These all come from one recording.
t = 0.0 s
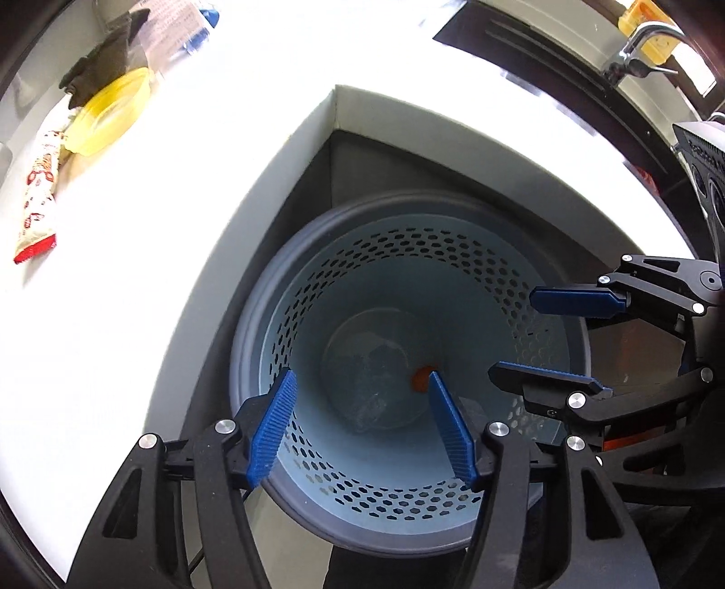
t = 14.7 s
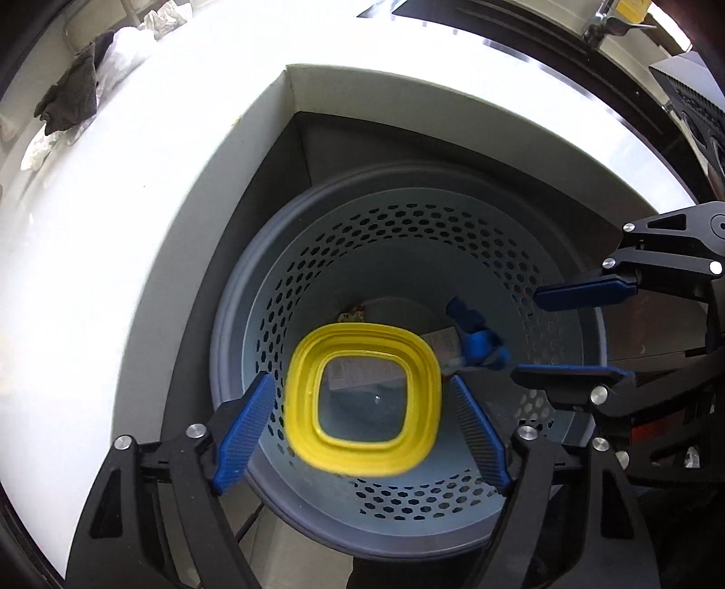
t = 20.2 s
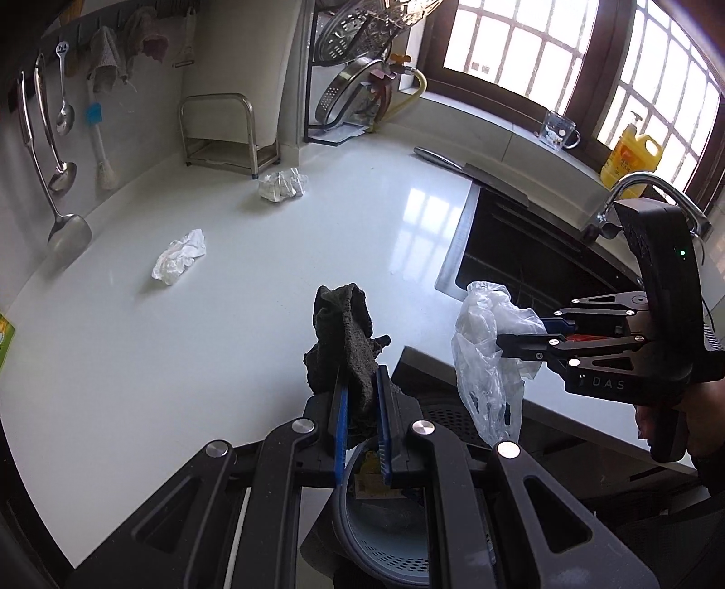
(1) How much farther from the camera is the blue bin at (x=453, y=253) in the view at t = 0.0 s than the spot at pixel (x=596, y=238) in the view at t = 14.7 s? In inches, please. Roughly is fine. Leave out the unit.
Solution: 4
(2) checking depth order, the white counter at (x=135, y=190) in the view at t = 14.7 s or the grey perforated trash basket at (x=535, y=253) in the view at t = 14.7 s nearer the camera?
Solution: white counter
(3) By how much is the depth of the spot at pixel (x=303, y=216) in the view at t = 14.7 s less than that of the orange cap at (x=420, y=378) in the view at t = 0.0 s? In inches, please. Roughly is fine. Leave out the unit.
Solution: 9
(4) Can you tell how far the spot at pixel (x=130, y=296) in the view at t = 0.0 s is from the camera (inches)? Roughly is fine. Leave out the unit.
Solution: 3
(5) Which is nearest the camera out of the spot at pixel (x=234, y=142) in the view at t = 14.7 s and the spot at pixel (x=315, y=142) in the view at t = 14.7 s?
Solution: spot at pixel (x=234, y=142) in the view at t = 14.7 s
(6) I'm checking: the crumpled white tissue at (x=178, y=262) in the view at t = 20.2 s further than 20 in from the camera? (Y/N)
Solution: N
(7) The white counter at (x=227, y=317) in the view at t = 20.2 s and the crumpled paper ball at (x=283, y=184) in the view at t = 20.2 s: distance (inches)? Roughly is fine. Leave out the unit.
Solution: 9
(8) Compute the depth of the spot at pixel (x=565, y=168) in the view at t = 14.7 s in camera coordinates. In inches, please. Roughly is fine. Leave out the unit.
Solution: 4
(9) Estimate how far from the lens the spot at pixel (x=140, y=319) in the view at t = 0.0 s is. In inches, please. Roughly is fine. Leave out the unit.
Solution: 3
